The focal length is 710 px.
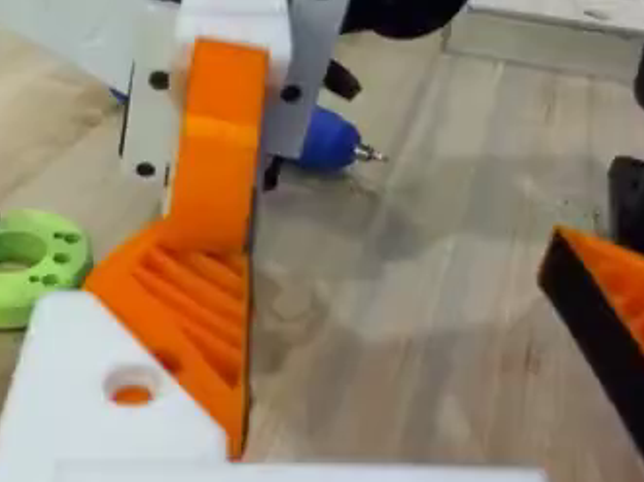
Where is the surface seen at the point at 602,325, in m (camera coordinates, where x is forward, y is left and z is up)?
(0.181, -0.066, -0.020)

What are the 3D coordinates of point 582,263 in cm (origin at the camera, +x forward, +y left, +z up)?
(18.7, -6.4, -0.5)

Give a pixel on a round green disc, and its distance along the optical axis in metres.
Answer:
(8, 261), 0.398 metres

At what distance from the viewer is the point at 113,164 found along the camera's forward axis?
0.500 metres

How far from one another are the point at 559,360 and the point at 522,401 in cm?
4.2

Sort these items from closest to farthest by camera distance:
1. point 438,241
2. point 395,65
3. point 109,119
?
point 438,241 < point 109,119 < point 395,65

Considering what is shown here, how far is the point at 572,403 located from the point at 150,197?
0.283m

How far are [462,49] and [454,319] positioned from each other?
0.409 metres

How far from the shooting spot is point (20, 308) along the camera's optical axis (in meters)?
0.352

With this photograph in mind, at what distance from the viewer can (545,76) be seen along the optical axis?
72.6cm

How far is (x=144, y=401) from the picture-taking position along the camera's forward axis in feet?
0.439

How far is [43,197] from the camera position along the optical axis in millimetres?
458

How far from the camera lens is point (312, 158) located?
509 mm

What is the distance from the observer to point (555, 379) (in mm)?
403

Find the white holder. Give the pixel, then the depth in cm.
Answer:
(90, 438), 11.8 cm

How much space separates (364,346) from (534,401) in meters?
0.089

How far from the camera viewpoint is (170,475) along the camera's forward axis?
0.338 feet

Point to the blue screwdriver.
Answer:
(323, 142)

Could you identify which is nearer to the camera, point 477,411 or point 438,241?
point 477,411

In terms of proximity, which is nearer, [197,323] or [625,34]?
[197,323]
